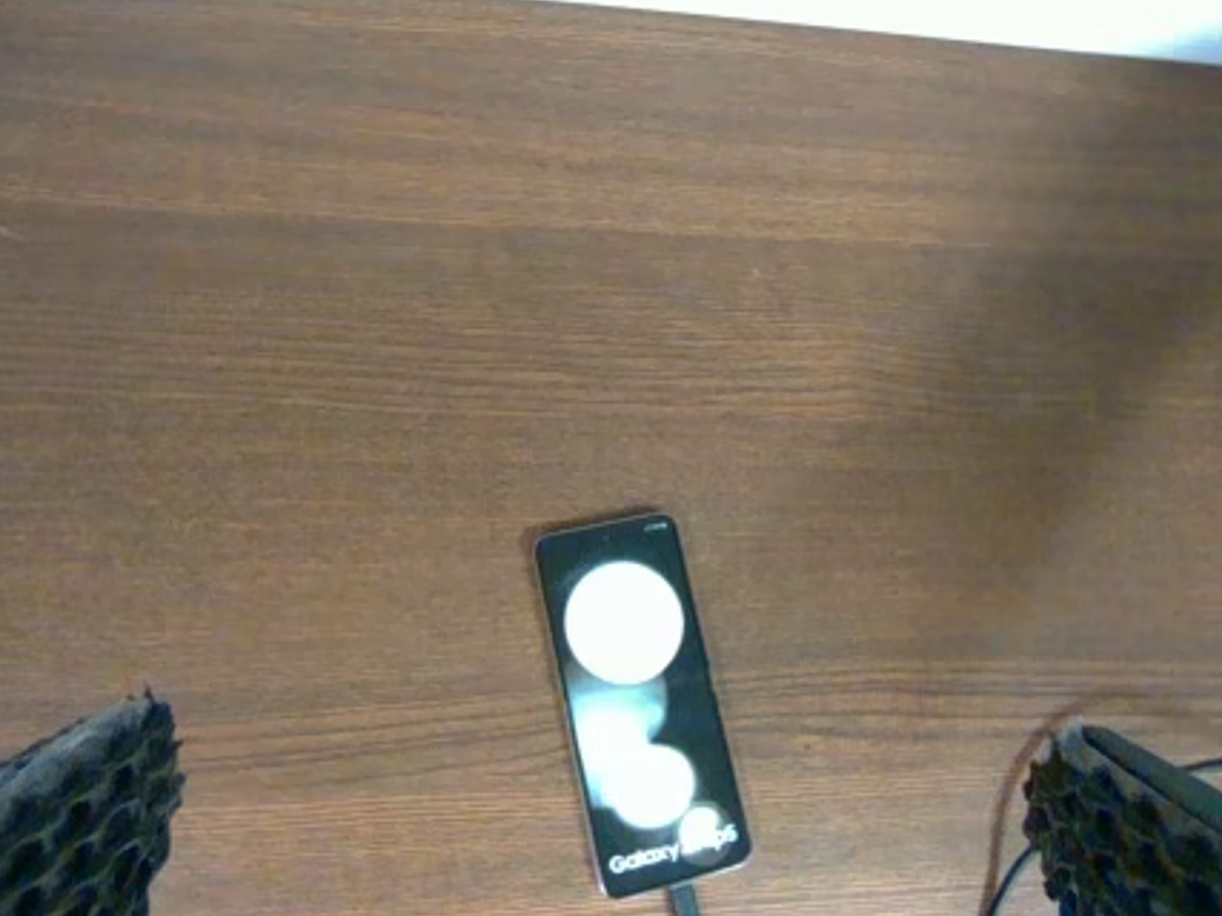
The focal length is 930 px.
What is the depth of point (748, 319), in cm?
50.7
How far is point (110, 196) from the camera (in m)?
0.46
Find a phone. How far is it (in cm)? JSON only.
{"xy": [659, 782], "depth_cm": 42.5}
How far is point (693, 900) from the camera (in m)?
0.42
